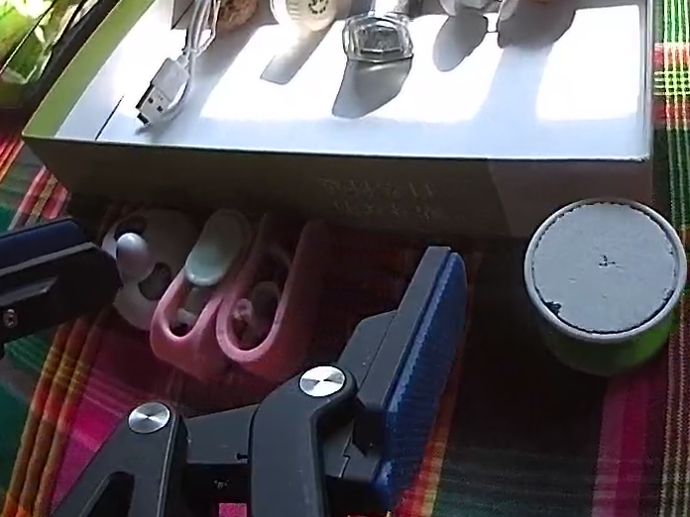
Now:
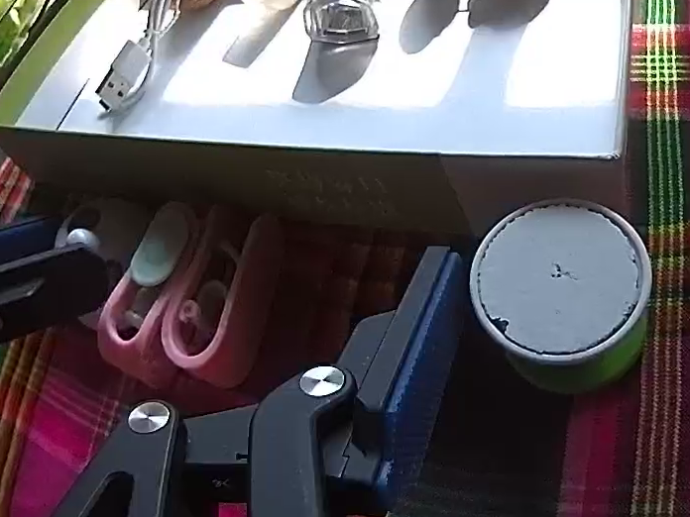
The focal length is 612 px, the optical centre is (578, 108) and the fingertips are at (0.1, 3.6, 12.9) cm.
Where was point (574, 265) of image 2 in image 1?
[619, 255]
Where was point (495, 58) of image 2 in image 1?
[524, 75]
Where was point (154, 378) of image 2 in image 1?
[204, 373]
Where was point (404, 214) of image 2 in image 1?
[450, 217]
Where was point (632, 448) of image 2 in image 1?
[661, 423]
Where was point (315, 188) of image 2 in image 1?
[365, 194]
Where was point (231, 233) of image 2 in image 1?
[281, 237]
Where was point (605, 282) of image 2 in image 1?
[646, 271]
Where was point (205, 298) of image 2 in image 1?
[258, 297]
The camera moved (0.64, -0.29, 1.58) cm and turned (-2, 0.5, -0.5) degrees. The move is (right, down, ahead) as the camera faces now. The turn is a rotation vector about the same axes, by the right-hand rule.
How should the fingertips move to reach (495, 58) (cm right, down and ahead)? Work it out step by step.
Same point in image 1: (524, 75)
Lens distortion: small
With the camera's turn undone = (524, 75) rotated by (2, -0.5, 0.5) degrees = (519, 53)
Shift in x = 519 - 495 = 24 px
Pixels from centre = 519 - 578 = -59 px
Depth = (focal length × move right - pixels from centre × move ahead) / shift = (612 × 0.64 - (-59) × 1.58) / 24 = (391.68 - (-93.22)) / 24 = 484.9 / 24 = 20.2 cm
Right of the camera = (x - centre x) × depth / focal length = (495 - 578) × 20.2 / 612 = -2.7 cm
Down from the camera = (y - centre y) × depth / focal length = (58 - 108) × 20.2 / 612 = -1.7 cm
Offset = (right, down, depth) - fingertips = (-2.7, -1.7, 20.2) - (0.1, 3.6, 12.9) = (-2.8, -5.3, 7.3) cm
Between the fingers? no
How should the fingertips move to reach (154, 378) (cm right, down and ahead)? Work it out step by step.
Same point in image 1: (204, 373)
Lens distortion: too large to triangulate
Depth by eye ≈ 11.5 cm
Right of the camera ≈ -10.7 cm
Down from the camera ≈ 6.8 cm
Offset = (right, down, depth) - fingertips = (-10.7, 6.8, 11.5) - (0.1, 3.6, 12.9) = (-10.8, 3.2, -1.4) cm
Between the fingers? no
